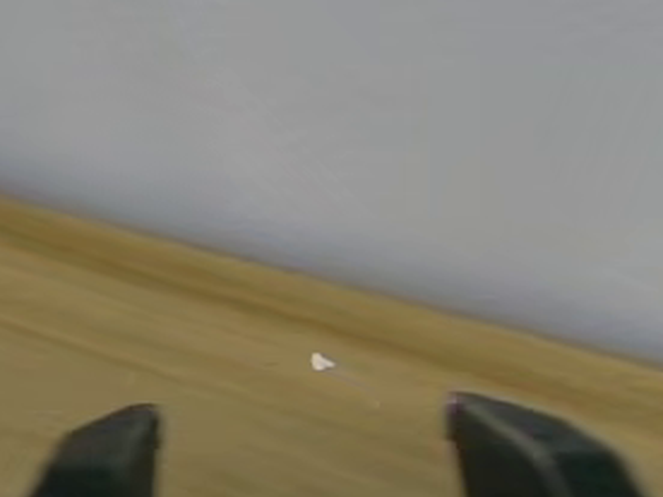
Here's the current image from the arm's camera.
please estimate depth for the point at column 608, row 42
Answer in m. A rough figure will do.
It's 0.25 meters away.
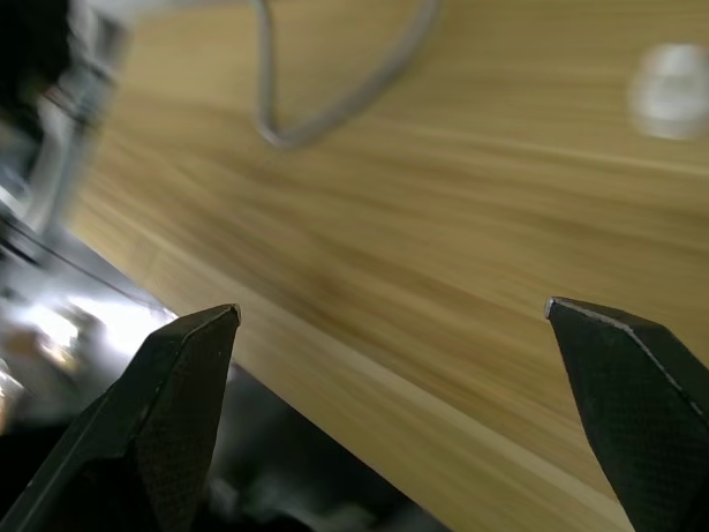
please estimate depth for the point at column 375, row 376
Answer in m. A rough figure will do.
It's 0.25 meters away.
